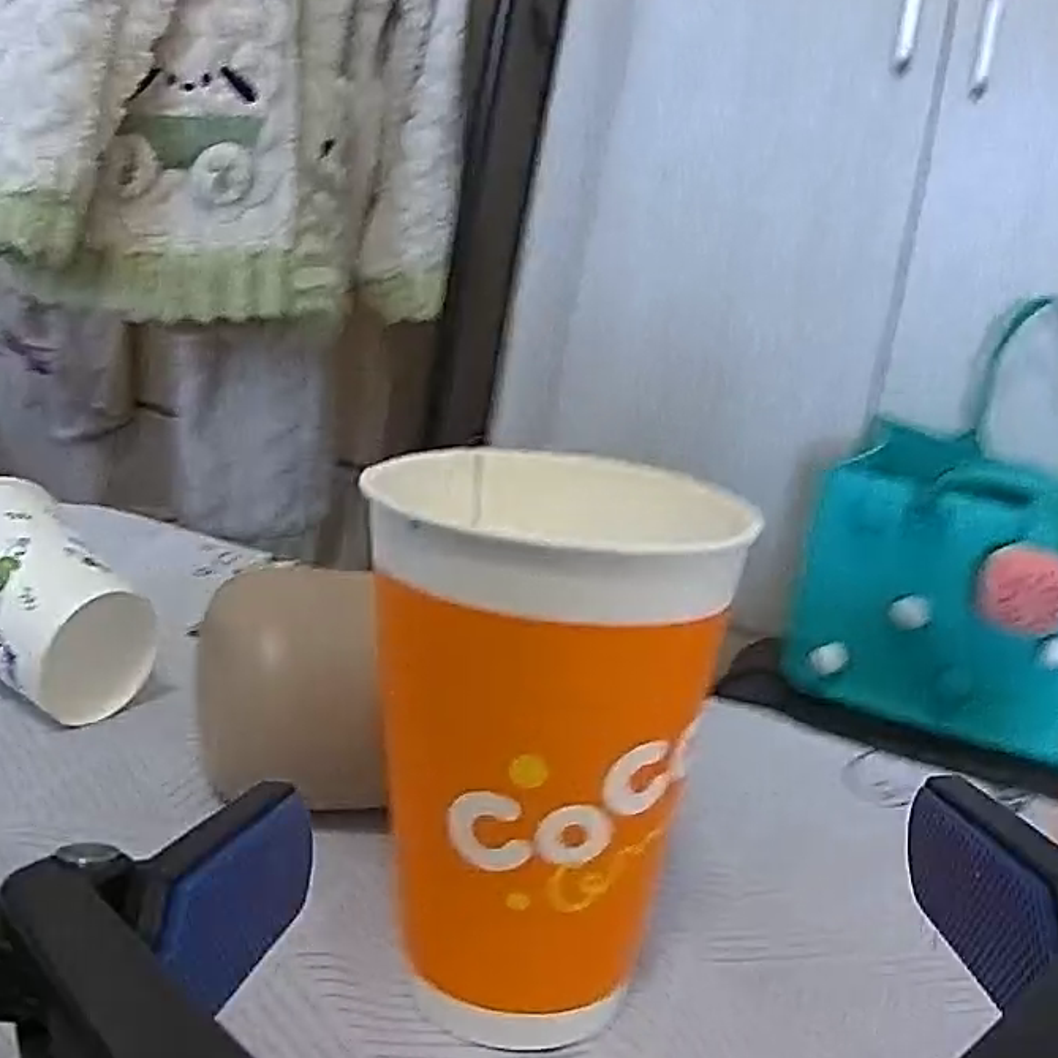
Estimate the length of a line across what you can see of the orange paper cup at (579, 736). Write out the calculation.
Actual size ~ 14.4 cm
Endpoints: (557, 454), (603, 1025)
Apparent size = sqrt((603 - 557)**2 + (1025 - 454)**2) = 573 px
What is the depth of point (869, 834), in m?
0.419
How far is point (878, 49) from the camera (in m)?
0.967
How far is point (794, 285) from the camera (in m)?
1.034
